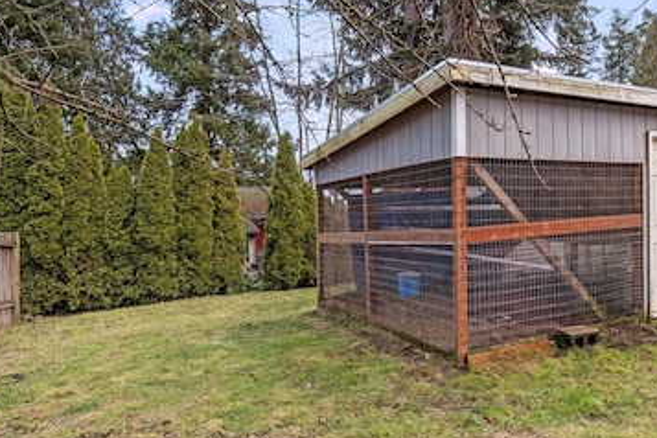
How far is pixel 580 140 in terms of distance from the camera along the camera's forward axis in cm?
464

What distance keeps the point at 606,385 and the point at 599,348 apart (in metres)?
0.87

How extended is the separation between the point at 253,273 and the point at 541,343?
842 cm

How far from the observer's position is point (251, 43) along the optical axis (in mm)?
1715

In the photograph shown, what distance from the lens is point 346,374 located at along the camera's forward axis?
4.34 metres

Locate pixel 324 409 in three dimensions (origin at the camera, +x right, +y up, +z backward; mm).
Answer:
(-6, -1261, -3627)

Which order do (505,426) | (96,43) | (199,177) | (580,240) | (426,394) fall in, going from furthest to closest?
(199,177), (580,240), (426,394), (505,426), (96,43)

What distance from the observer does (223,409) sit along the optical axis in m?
3.75

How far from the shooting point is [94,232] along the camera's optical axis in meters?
9.39

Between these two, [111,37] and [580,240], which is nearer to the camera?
[111,37]

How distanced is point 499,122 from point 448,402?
7.40ft

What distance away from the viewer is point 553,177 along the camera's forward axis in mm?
4531

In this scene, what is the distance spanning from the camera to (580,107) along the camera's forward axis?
461 cm

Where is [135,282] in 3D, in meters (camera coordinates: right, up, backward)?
(-3.29, -1.09, -9.81)

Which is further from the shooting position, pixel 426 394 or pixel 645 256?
pixel 645 256

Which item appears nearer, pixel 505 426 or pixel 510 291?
pixel 505 426

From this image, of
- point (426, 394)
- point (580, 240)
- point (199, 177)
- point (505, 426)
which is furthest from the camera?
point (199, 177)

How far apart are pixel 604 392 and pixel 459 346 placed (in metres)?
1.10

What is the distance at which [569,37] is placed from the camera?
265 centimetres

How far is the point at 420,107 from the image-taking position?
462cm

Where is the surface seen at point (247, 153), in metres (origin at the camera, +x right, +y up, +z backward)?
(-0.78, 0.66, -5.51)

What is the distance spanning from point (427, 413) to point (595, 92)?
313 cm

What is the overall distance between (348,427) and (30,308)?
24.0ft
